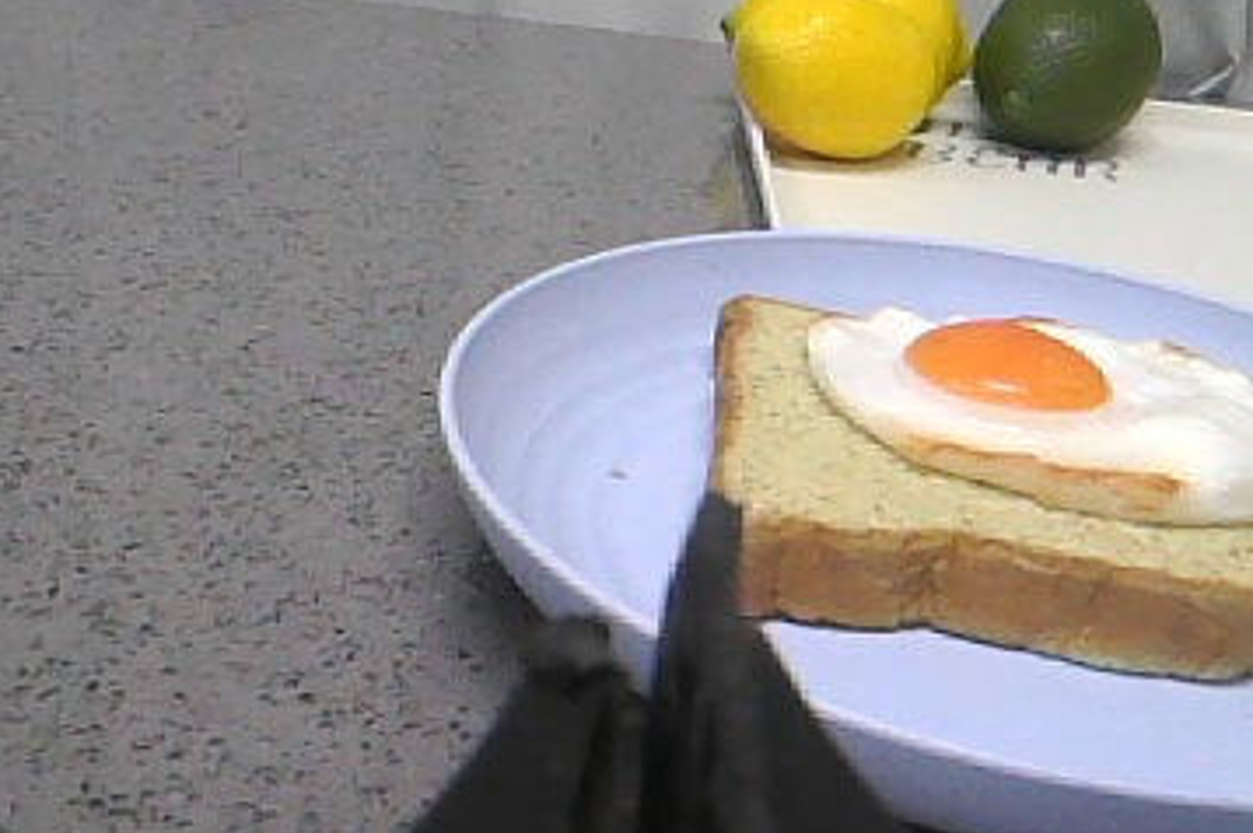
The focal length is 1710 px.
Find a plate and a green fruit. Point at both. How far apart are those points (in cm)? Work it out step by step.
Plate: at (579, 379), depth ≈ 36.4 cm
Green fruit: at (1069, 54), depth ≈ 61.9 cm
Gap in the image plane ≈ 19.8 cm
Depth gap = 61.9 - 36.4 = 25.5 cm
Straight-line distance = √(gap in the image plane² + depth gap²) = √(19.8² + 25.5²) = 32.3 cm
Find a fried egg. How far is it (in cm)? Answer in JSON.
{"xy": [1069, 414], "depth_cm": 32.6}
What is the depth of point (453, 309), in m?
0.434
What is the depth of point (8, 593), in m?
0.290
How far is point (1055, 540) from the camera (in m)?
0.298
